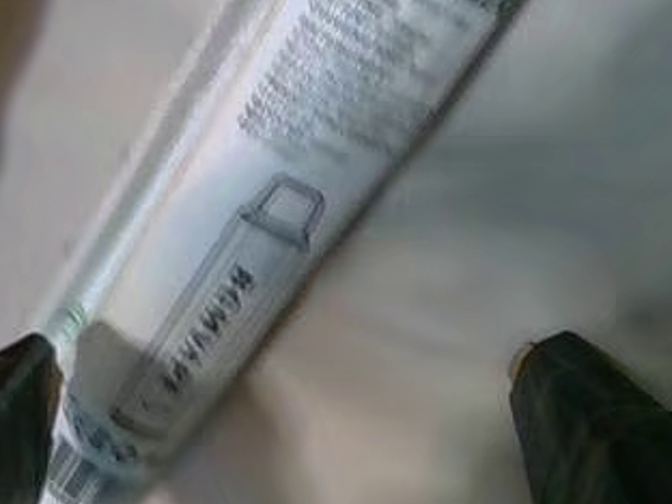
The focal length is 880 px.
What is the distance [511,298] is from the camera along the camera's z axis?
0.108m

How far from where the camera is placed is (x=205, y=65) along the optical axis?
4.19 inches

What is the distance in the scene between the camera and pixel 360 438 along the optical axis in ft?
0.345

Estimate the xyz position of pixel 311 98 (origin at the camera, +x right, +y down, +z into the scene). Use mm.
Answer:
(-3, -17, 100)

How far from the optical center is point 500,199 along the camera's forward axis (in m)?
0.105

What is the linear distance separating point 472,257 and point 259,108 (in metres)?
0.031

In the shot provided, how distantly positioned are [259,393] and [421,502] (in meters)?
0.025

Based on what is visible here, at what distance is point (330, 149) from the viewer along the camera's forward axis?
4.08 inches

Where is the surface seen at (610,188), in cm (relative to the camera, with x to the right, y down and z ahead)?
(2.9, -0.7, 10.0)

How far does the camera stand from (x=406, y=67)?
99mm

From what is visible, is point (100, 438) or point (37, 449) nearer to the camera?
point (37, 449)

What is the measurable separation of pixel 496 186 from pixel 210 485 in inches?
2.01

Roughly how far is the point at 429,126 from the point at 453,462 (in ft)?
0.126

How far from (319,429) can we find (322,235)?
0.024 meters

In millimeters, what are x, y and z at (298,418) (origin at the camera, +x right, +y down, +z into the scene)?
(-5, 21, 112)

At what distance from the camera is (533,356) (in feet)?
0.328

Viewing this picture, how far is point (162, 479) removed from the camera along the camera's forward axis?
11.2cm

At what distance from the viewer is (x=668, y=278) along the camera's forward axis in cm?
9.7

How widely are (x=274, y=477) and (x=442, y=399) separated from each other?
2.3 centimetres
